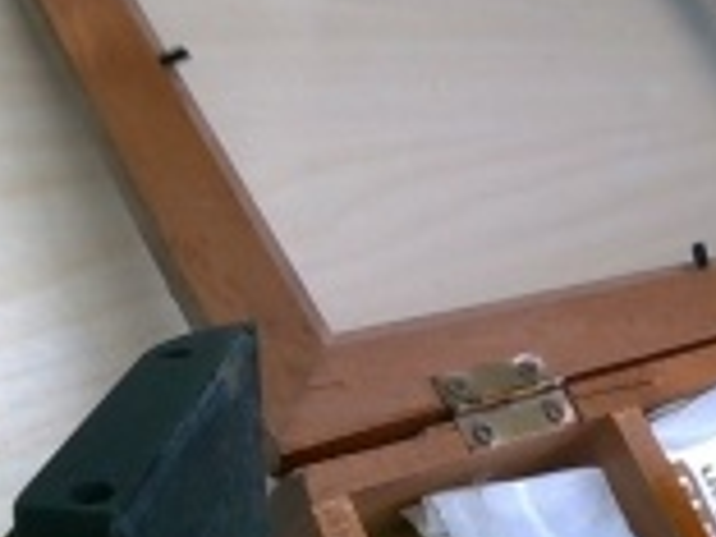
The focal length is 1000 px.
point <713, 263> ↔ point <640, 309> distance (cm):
3
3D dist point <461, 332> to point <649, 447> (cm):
4
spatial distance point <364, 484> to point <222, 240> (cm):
5
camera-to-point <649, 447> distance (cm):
17
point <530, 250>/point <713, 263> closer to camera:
point <713, 263>
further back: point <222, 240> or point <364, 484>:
point <222, 240>
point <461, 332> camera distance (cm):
18
